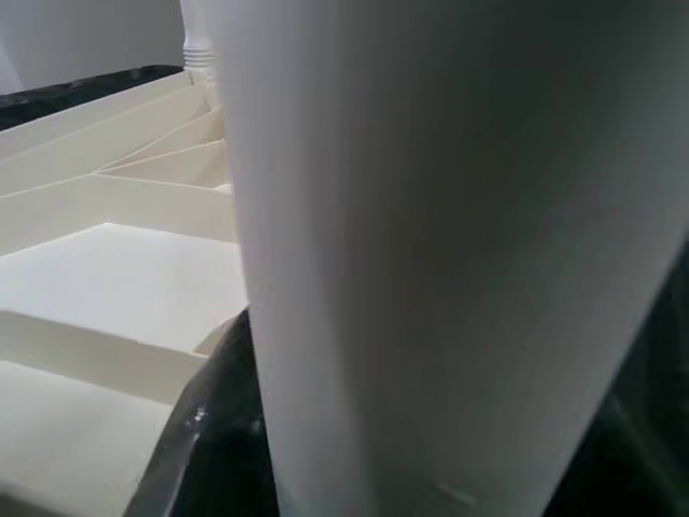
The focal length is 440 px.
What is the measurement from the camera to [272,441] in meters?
0.06

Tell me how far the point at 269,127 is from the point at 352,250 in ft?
0.06

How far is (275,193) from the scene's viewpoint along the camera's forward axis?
0.174ft

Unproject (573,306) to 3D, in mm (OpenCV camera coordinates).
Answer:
(29, 6, 54)

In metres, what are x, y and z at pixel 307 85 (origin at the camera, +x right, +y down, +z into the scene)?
(-0.004, -0.018, 0.046)

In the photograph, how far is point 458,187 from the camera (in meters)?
0.05

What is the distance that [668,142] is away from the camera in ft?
0.15

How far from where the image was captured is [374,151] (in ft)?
0.15

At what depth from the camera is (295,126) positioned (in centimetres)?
4.8

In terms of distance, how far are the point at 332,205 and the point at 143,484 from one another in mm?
44

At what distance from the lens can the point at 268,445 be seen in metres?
0.06

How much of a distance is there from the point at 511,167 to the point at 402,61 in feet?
0.05

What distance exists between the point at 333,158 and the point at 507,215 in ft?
0.07

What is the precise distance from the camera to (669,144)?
4.6 cm

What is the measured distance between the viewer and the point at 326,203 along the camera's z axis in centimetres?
5.0

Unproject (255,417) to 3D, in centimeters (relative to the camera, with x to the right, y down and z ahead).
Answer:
(-1.2, 2.2, 5.8)
